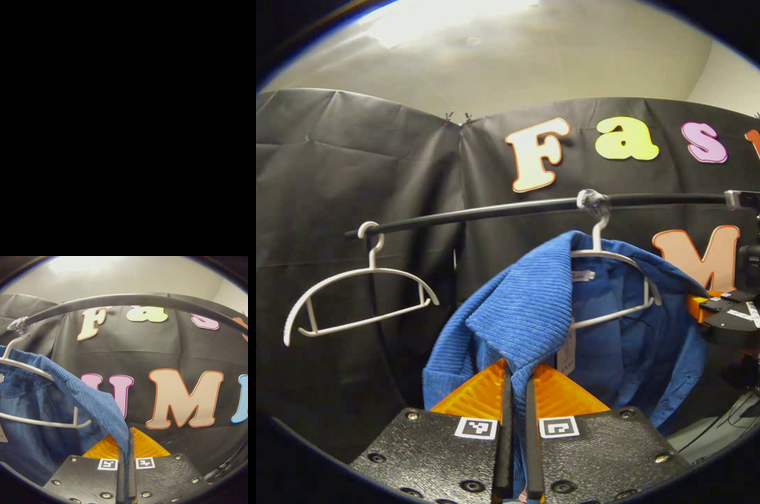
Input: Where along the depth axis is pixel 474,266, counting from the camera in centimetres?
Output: Estimated at 82.7 cm.
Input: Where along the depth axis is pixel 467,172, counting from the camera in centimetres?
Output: Estimated at 89.0 cm.
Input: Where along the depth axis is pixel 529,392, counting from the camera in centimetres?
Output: Estimated at 8.9 cm.
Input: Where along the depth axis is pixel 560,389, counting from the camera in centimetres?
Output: Estimated at 9.2 cm.
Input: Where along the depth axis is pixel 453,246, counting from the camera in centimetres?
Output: Estimated at 81.1 cm.
